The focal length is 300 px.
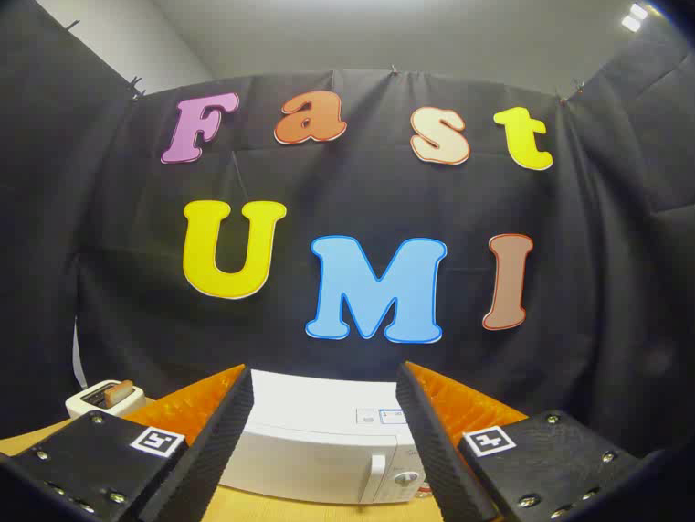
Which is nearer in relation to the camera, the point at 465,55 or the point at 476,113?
the point at 476,113

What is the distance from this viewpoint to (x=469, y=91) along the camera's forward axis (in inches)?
32.59

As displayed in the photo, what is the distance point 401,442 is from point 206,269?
26.70 inches

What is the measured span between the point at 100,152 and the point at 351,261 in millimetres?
1037

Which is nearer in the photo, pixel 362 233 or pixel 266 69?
pixel 362 233

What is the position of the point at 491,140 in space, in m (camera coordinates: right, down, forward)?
(0.457, -0.423, 0.785)

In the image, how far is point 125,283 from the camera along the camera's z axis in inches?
29.74

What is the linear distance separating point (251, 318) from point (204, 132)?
0.714m

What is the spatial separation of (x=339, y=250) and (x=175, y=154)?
672 millimetres

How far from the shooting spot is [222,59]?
1755mm

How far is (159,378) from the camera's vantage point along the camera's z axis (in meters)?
0.734

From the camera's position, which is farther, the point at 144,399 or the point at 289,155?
the point at 289,155

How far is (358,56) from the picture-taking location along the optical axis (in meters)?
1.763

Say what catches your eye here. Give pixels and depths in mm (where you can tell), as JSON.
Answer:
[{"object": "white toaster", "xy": [103, 397], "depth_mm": 430}, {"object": "handle", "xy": [377, 474]}, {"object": "white microwave", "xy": [321, 443], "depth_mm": 375}]

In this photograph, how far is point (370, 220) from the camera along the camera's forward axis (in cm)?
75.8

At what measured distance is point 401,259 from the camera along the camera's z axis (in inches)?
28.99

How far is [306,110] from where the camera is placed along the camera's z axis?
83.3 centimetres

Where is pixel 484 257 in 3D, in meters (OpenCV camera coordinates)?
(0.360, -0.008, 0.728)
